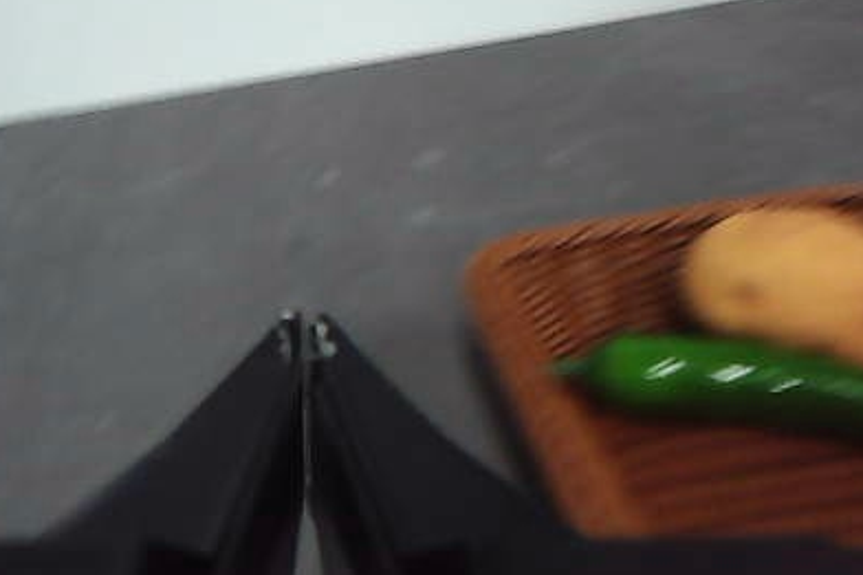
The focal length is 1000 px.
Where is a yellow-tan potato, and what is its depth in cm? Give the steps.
Pixel: (809, 278)
Edge pixels: (808, 348), (838, 215)
Size in pixels = sqrt((838 - 808)^2 + (348 - 215)^2) = 136 px
True size: about 5.4 cm
Depth = focal length * true size / size in pixels = 1000 * 5.4 / 136 = 39.7 cm
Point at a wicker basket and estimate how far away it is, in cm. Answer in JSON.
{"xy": [555, 289], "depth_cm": 41.9}
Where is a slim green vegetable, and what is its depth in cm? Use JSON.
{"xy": [696, 377], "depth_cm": 36.6}
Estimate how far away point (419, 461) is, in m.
0.091
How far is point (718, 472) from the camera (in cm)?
35.7
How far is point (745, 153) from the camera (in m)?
0.583
